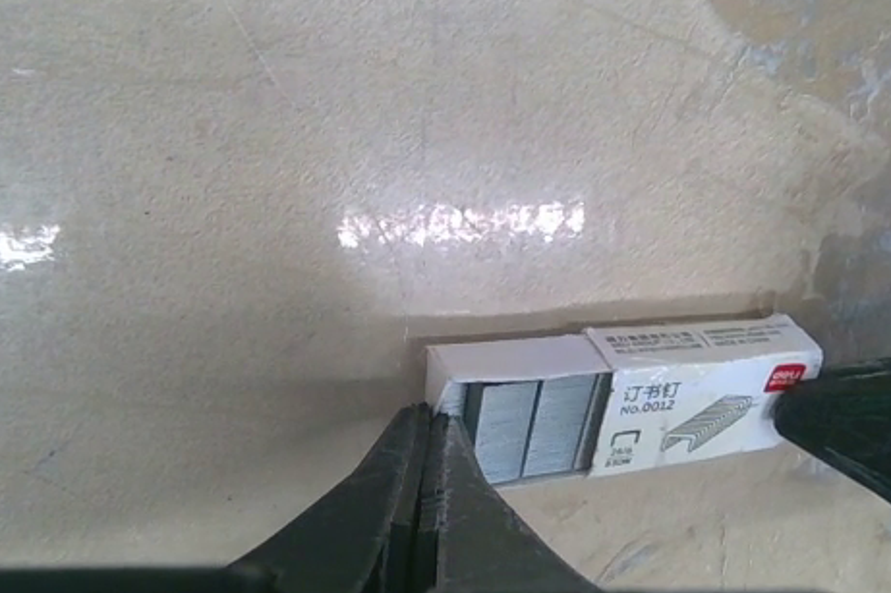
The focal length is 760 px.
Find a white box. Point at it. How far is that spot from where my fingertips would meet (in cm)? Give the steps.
Where the fingertips would meet: pixel (430, 428), depth ≈ 14.8 cm
White box: pixel (694, 385), depth ≈ 16.2 cm
Ahead = object depth - fingertip depth = 16.2 - 14.8 = 1.4 cm
Right of the fingertips ≈ 5.6 cm
Down from the fingertips ≈ -0.7 cm
Straight-line distance = sqrt(ahead^2 + right^2 + down^2) = sqrt(1.4^2 + 5.6^2 + (-0.7)^2) = 5.8 cm
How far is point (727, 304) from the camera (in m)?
0.183
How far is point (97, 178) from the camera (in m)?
0.126
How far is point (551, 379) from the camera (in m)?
0.149
